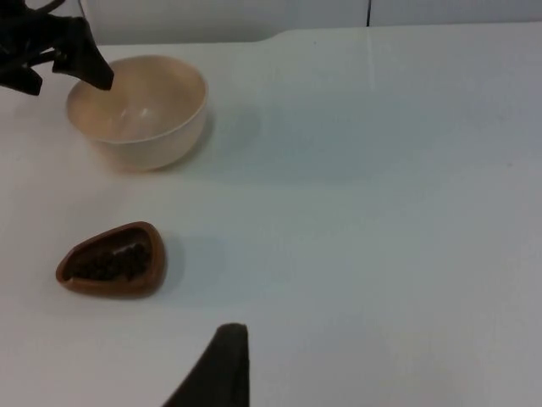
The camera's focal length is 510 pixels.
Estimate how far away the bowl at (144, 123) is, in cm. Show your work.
True size ≈ 13.7 cm
Opposite edges: (92, 143), (201, 76)
Apparent size = √((201 - 92)² + (143 - 76)²) = 128 px
Distance from the camera = focal length × true size / apparent size = 510 × 13.7 / 128 = 54.6 cm
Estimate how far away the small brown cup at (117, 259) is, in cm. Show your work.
True size ≈ 9.2 cm
Opposite edges: (63, 259), (164, 259)
Apparent size = 164 - 63 = 101 px
Distance from the camera = focal length × true size / apparent size = 510 × 9.2 / 101 = 46.5 cm
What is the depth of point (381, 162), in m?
0.55
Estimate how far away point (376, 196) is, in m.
0.52
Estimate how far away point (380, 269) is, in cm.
46.5
